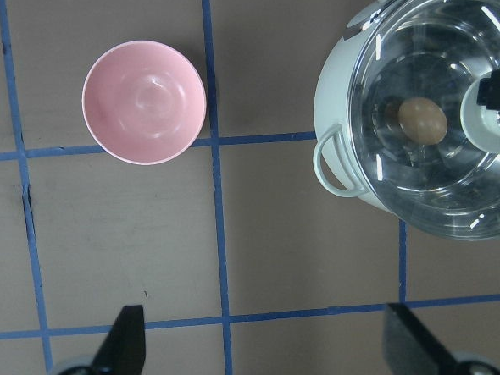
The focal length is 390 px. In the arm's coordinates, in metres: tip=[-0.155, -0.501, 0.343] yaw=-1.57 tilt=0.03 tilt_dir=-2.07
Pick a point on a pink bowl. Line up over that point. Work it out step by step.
Pink bowl: pixel (142, 93)
Where the gripper would land: (233, 185)
Error right in the image ~ -0.107 m
Error up in the image ~ 0.115 m
Image right, in the arm's axes = (cos(yaw), sin(yaw)) = (cos(-1.57), sin(-1.57)) = (0.001, -1.000)
Image up, in the arm's axes = (-sin(yaw), cos(yaw)) = (1.000, 0.001)
Move = error right * image right + error up * image up = -0.107 * (0.001, -1.000) + 0.115 * (1.000, 0.001) = (0.115, 0.107) m
Target = tip + move = (-0.155, -0.501) + (0.115, 0.107) = (-0.040, -0.394) m
Length of the move = sqrt(0.115**2 + 0.107**2) = 0.157 m
Lined up to begin with (within 0.02 m)? 0.157 >= 0.02, so no
